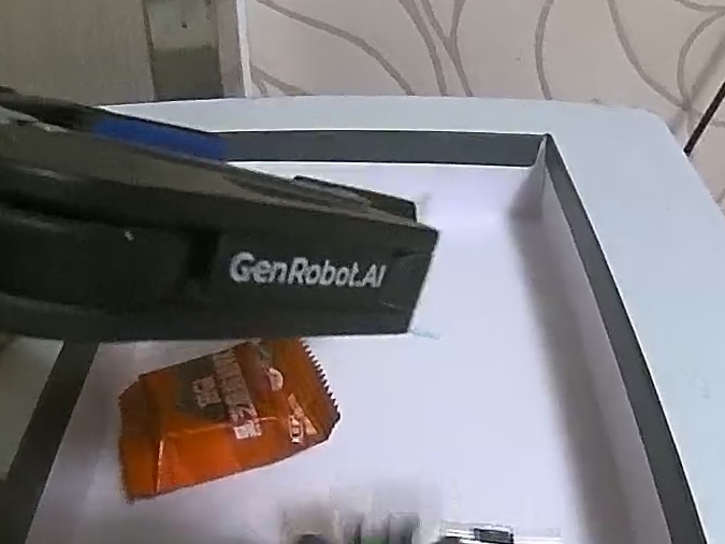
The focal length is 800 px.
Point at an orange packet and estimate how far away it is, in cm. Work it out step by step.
Location: (235, 409)
Edges: (120, 445), (325, 382)
Size in pixels = √((325 - 120)² + (445 - 382)²) = 214 px
Real size ≈ 6.3 cm
Distance = focal length · real size / size in pixels = 800 · 6.3 / 214 = 23.6 cm
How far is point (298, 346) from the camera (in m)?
0.244
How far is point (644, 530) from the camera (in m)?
0.198
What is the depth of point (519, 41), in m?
0.545
